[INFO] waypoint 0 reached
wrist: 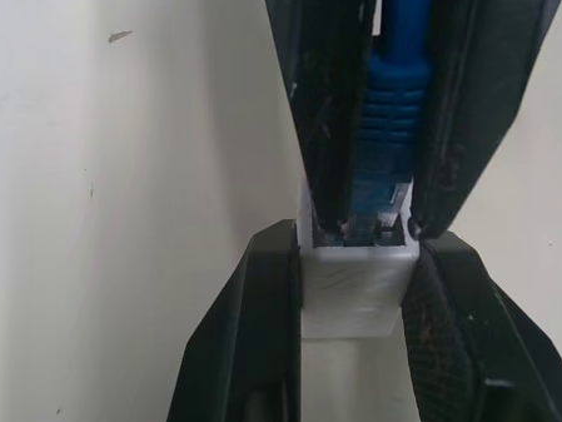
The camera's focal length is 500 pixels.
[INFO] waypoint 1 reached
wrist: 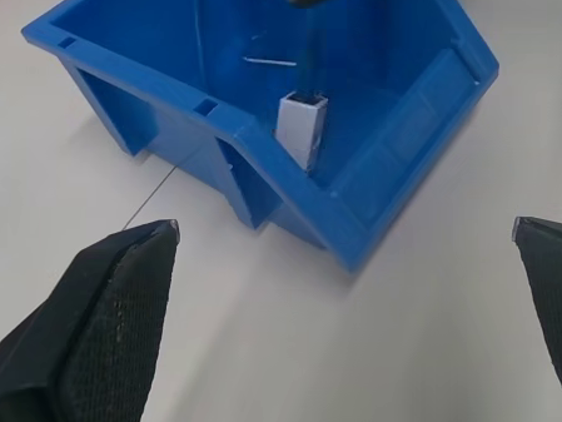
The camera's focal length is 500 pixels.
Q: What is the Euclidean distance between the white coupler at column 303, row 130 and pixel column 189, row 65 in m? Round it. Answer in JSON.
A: {"answer_m": 0.11}
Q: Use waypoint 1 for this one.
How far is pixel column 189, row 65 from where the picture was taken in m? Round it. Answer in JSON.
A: {"answer_m": 0.29}
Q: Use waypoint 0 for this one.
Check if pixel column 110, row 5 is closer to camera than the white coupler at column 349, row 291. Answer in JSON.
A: {"answer": false}
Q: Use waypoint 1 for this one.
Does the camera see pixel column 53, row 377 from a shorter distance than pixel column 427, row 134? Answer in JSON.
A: {"answer": true}
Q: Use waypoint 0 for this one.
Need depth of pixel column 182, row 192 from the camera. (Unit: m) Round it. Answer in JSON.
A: {"answer_m": 0.13}
